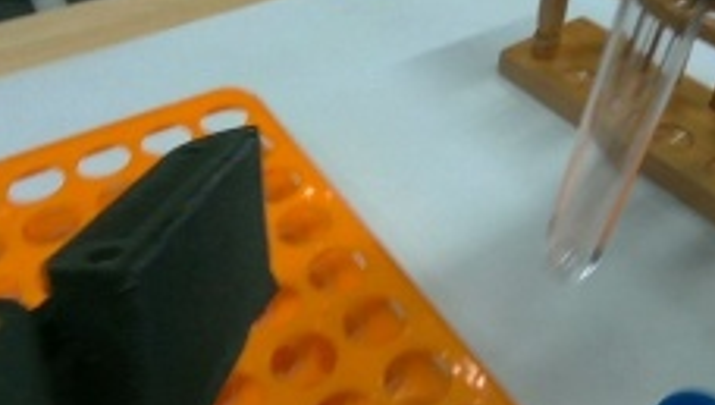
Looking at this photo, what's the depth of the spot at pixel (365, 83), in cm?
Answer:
36.9 cm
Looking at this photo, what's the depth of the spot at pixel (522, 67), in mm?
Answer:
352 mm
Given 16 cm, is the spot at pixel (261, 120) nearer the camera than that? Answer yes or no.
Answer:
no
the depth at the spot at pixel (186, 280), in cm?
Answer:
7.7 cm
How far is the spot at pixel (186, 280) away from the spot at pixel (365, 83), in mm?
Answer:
301 mm
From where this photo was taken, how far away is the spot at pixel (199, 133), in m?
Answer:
0.270 m
